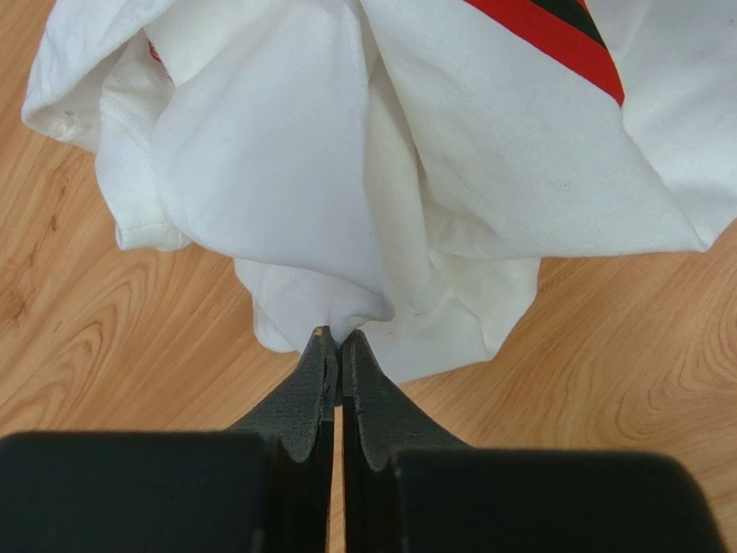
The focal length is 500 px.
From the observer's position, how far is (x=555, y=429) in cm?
22.1

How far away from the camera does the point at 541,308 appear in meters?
0.214

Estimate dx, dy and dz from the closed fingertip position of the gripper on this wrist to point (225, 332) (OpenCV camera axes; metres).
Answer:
(-0.070, 0.010, 0.117)

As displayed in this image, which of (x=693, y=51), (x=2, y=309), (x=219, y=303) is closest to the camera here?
(x=693, y=51)

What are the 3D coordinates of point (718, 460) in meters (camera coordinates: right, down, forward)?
(0.139, 0.073, 0.203)

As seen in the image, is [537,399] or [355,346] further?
[537,399]

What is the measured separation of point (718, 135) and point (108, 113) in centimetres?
22.7

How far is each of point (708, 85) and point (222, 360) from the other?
245 millimetres

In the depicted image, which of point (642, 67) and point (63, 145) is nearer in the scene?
point (642, 67)

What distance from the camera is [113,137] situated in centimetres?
19.9

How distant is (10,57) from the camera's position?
0.283m

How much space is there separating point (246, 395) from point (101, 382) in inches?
4.11

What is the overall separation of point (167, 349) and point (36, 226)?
11.7 centimetres

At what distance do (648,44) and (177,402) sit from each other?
28.1 centimetres

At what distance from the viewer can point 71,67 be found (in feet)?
0.594

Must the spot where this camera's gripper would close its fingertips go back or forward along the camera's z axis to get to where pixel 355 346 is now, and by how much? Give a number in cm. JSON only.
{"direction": "back", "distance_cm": 2.5}

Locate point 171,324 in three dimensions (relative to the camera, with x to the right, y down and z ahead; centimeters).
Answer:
(-11.2, 2.7, 27.7)

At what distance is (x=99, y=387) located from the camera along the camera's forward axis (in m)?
0.302

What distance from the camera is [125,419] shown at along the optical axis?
29.9 centimetres

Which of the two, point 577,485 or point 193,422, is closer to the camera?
point 577,485

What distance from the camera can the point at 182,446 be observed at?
32 millimetres

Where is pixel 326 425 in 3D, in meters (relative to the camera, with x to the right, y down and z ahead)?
(-0.007, 0.025, 0.082)

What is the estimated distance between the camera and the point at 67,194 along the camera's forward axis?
28.5 centimetres

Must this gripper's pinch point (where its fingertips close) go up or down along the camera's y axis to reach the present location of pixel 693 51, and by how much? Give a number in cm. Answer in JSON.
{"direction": "up", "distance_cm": 9.8}

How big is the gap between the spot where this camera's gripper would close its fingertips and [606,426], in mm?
134

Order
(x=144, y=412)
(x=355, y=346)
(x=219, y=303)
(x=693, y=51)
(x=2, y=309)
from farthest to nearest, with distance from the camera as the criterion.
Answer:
(x=2, y=309)
(x=144, y=412)
(x=219, y=303)
(x=693, y=51)
(x=355, y=346)

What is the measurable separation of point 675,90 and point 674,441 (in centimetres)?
13.6
